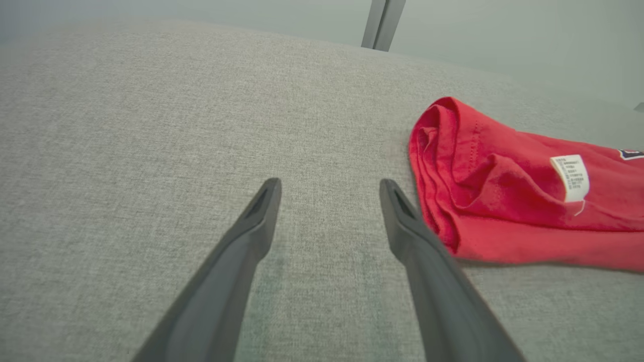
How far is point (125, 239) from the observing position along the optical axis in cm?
11.9

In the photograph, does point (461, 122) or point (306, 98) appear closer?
point (461, 122)

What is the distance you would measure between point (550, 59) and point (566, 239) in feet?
2.619

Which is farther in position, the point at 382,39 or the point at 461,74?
the point at 382,39

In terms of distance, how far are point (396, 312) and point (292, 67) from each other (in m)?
0.236

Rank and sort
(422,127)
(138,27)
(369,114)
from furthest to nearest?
(138,27), (369,114), (422,127)

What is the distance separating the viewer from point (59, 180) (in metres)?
0.132

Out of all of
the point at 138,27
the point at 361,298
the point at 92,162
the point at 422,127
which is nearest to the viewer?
the point at 361,298

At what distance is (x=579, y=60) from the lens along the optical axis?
0.678 m

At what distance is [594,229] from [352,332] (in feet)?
0.591

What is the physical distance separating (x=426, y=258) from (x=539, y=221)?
0.138 metres

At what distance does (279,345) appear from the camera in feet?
0.342

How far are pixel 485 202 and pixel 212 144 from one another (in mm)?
180

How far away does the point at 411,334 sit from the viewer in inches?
4.53

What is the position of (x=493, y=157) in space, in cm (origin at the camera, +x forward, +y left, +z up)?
(14.7, -10.2, 0.7)

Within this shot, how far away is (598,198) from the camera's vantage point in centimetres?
16.1

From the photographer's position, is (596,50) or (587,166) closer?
(587,166)

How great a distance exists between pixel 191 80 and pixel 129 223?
0.140 meters

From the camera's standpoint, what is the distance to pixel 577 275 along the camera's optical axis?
0.147 meters

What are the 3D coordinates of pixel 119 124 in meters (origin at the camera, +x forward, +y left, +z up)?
(0.166, 0.144, 0.032)

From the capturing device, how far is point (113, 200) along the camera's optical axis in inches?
5.12

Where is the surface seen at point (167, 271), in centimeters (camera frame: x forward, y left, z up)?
(11.4, 7.5, -4.8)

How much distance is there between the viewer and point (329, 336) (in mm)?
109
